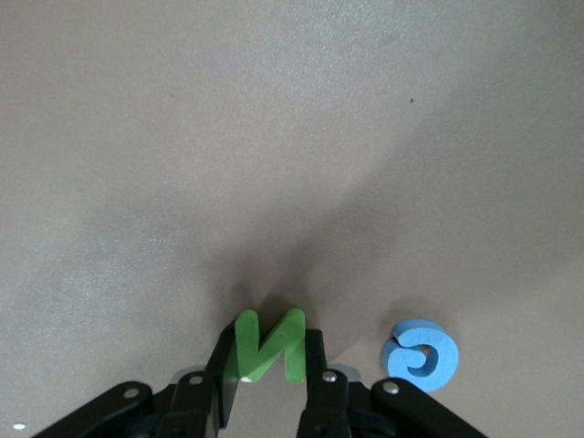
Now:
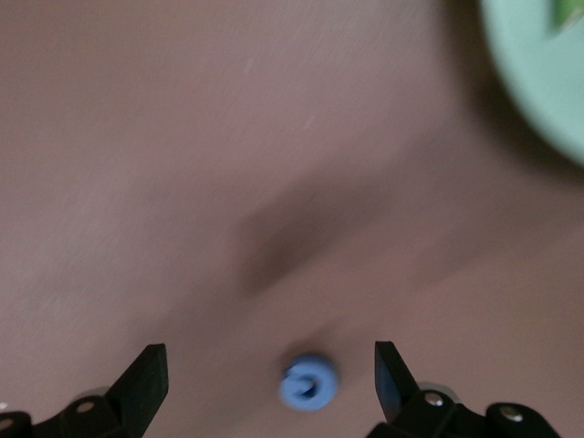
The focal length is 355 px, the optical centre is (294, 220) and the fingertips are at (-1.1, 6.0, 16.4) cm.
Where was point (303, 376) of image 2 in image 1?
[415, 345]
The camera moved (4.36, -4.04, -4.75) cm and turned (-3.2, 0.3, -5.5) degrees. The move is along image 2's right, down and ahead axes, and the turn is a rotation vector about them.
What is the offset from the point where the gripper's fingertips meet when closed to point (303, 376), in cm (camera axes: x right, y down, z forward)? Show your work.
Match in image 1: (415, 345)
Lens distortion: small
With the camera's turn undone = (415, 345) rotated by (3.2, -0.3, 5.5) degrees = (399, 334)
Parallax in x = 399 - 303 = 96 px
Pixels from centre = 399 - 294 = 105 px
Depth = (focal length · move right - pixels from centre · move ahead) / parallax = (355 · 4.36 - 105 · (-4.75)) / 96 = (1547.8 - (-498.75)) / 96 = 2046.55 / 96 = 21.3 cm
Right of the camera = (x - centre x) · depth / focal length = (303 - 294) · 21.3 / 355 = 0.5 cm
Down from the camera = (y - centre y) · depth / focal length = (376 - 220) · 21.3 / 355 = 9.4 cm
Offset = (right, down, depth) - fingertips = (0.5, 9.4, 21.3) - (-1.1, 6.0, 16.4) = (1.6, 3.4, 4.9) cm
Between the fingers? no
